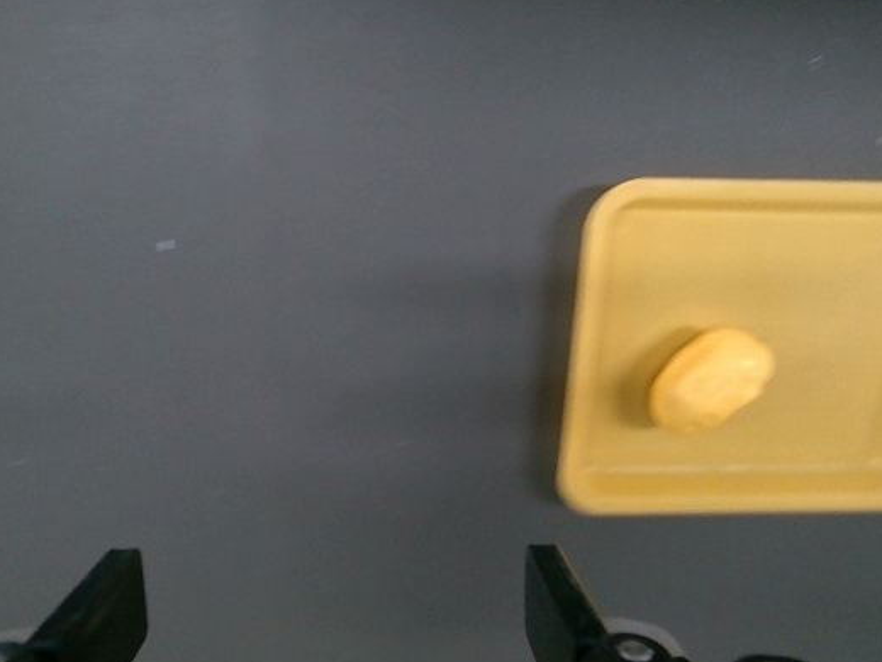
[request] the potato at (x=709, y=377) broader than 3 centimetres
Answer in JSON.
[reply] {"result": true}
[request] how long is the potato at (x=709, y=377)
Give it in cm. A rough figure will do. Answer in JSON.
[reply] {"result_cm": 10}
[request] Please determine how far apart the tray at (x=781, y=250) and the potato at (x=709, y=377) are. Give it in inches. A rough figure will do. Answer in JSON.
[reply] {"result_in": 5}
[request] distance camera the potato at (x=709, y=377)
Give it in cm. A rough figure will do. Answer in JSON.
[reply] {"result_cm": 47}
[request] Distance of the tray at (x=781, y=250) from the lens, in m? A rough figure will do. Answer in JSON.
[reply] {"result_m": 0.50}
